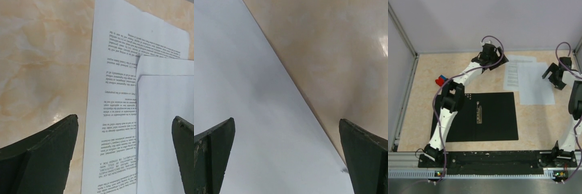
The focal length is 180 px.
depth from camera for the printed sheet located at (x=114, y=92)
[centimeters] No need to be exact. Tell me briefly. About 25 cm.
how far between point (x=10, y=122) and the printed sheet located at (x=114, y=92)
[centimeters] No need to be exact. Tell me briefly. 12 cm or so.
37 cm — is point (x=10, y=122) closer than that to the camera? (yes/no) yes
